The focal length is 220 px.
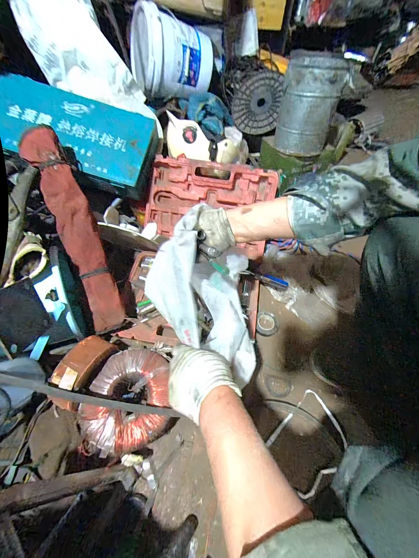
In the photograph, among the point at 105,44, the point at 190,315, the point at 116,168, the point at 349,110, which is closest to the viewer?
the point at 190,315

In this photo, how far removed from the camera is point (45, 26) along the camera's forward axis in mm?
629

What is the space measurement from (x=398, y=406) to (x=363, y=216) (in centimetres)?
42.4

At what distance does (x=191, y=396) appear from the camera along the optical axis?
0.940ft

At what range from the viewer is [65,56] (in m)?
0.641

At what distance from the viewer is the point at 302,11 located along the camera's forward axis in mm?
1199

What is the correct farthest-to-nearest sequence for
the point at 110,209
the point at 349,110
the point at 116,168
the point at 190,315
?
the point at 349,110, the point at 116,168, the point at 110,209, the point at 190,315

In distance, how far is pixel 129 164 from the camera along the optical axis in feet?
1.956

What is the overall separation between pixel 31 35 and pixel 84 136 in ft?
1.176

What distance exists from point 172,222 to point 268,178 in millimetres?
318

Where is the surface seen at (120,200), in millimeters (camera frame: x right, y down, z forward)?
(-288, -255, 711)

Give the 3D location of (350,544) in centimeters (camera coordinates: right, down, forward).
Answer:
(9.6, 18.1, 15.0)

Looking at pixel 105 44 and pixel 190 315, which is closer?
pixel 190 315

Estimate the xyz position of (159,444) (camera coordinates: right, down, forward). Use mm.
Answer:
(-108, 355, 469)

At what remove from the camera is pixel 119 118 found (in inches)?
24.24

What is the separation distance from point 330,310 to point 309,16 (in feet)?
5.457

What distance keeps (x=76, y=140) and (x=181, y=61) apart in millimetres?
609

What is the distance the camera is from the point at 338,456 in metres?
0.434

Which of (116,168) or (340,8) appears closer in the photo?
(116,168)

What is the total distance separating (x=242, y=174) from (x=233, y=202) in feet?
0.272

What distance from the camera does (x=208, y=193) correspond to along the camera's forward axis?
68.4 centimetres

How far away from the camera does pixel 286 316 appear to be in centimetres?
62.8

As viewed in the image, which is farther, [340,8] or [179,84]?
[340,8]
